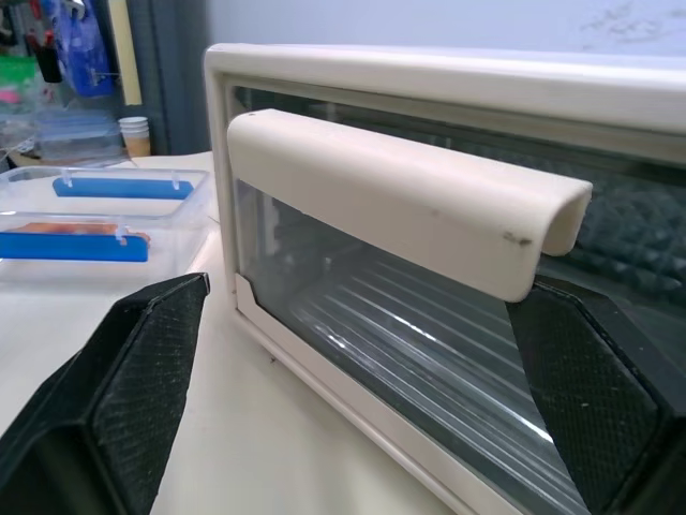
Point to a handle. -> (397, 192)
